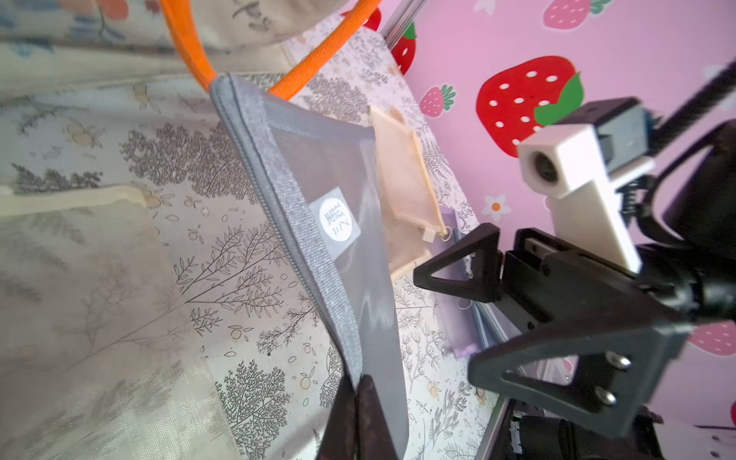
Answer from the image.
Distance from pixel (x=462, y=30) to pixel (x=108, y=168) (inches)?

about 25.6 inches

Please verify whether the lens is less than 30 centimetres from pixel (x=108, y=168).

yes

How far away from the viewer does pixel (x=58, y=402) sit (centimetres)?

about 14.2 centimetres

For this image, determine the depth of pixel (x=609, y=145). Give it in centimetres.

about 12.7 centimetres

